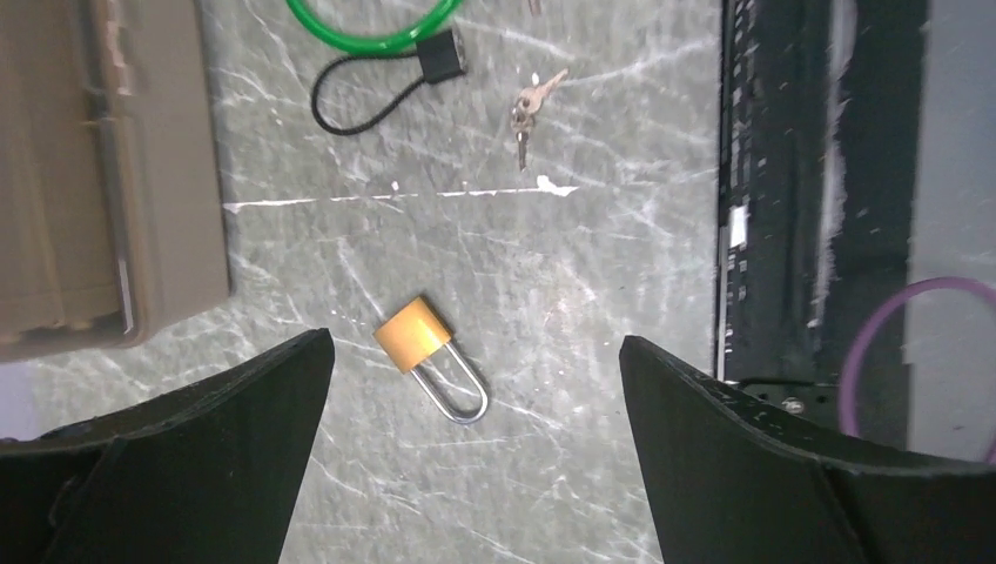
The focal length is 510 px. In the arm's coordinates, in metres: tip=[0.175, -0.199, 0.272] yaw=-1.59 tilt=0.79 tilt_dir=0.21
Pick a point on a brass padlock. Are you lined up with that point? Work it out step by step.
Brass padlock: pixel (412, 335)
Where the gripper would land if lowered vertically: (563, 269)
Error right in the picture ≈ -0.123 m
Error up in the picture ≈ -0.057 m
Picture right, in the arm's axes = (cos(yaw), sin(yaw)) = (cos(-1.59), sin(-1.59)) = (-0.019, -1.000)
Picture up, in the arm's axes = (-sin(yaw), cos(yaw)) = (1.000, -0.019)
Move = error right × picture right + error up × picture up = -0.123 × (-0.019, -1.000) + (-0.057) × (1.000, -0.019) = (-0.055, 0.124) m
New position = tip + move = (0.175, -0.199) + (-0.055, 0.124) = (0.120, -0.075) m
Distance to move = √((-0.055)² + 0.124²) = 0.136 m
Lined up (within 0.02 m)? 0.136 ≥ 0.02, so no
